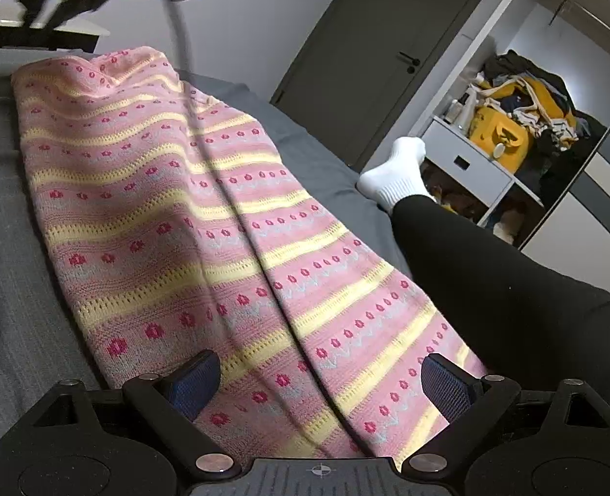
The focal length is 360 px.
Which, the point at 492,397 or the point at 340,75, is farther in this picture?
the point at 340,75

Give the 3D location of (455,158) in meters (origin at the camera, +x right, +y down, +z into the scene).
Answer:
(0.760, -0.470, 1.730)

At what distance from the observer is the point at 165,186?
0.20 metres

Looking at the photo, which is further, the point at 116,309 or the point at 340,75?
the point at 340,75

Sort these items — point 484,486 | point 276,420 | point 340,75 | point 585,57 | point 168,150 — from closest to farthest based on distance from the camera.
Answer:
point 484,486
point 276,420
point 168,150
point 585,57
point 340,75

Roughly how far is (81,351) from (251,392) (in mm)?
72

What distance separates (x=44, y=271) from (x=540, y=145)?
6.486ft

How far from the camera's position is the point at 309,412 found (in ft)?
0.47

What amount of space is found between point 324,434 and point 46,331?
0.12 metres

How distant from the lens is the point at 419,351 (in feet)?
0.72

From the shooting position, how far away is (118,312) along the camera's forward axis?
0.447ft

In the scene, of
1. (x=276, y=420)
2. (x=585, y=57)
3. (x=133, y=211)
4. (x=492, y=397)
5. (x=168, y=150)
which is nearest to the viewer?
(x=492, y=397)

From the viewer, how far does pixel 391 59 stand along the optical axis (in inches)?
85.86

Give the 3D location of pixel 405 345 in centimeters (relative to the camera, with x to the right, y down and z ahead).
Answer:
(6.2, 6.0, 21.5)

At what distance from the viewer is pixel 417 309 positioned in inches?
10.12

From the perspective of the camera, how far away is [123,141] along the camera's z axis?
23.4cm

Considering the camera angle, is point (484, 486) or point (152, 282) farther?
point (152, 282)

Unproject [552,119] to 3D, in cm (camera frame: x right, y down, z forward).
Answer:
(124.8, -68.7, 148.7)

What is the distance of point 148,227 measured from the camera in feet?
0.58

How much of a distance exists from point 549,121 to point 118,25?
2.11 meters

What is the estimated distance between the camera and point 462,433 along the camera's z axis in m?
0.07

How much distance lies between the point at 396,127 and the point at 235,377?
2385 millimetres

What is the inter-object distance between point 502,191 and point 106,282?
188.9 centimetres
